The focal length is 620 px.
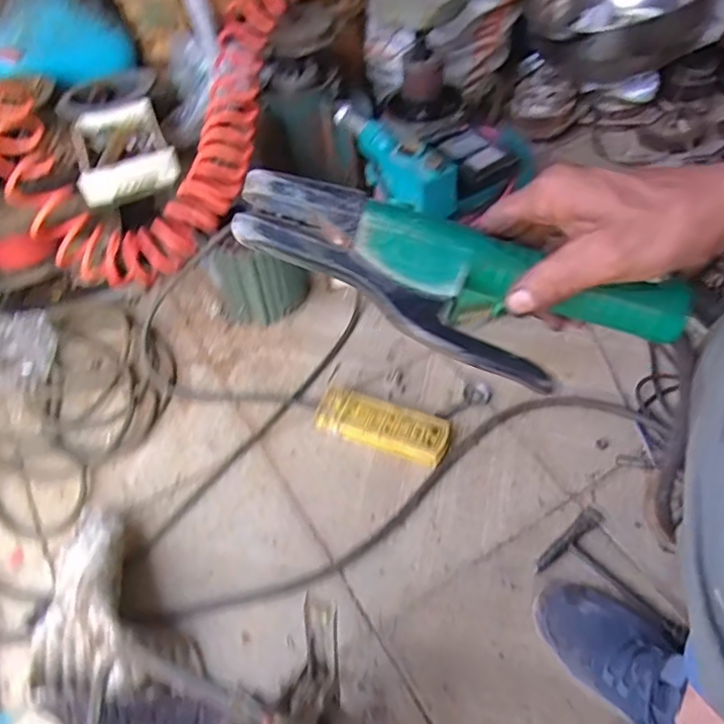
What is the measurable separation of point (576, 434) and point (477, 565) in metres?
0.230

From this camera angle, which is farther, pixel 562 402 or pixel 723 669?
pixel 562 402

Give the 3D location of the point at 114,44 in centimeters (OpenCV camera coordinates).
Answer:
(-42.6, -54.6, 106.5)

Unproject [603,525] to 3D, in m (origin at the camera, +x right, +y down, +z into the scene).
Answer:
(0.294, 0.199, 0.755)

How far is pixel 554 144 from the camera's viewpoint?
47.72 inches

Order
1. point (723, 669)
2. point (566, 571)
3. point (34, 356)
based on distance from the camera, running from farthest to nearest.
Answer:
point (34, 356)
point (566, 571)
point (723, 669)

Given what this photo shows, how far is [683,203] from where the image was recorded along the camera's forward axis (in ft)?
0.986

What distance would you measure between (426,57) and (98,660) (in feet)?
3.393

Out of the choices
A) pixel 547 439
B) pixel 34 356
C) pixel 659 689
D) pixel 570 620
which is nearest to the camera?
pixel 659 689

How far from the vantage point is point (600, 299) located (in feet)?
1.159

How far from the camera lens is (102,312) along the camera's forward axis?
1017mm

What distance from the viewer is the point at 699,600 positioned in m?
0.453

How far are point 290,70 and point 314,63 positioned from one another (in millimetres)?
46

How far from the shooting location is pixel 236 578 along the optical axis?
0.739 m

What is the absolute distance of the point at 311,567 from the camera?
2.430ft

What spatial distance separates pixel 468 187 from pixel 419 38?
1.036 ft

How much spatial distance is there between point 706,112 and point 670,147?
0.122 meters

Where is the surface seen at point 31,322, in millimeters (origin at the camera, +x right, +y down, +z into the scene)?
(-519, -63, 973)

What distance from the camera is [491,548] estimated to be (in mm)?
748

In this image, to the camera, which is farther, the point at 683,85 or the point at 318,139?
the point at 683,85

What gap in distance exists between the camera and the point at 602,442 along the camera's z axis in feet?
2.692

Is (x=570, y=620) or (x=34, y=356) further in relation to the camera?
(x=34, y=356)

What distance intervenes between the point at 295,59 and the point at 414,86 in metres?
0.205
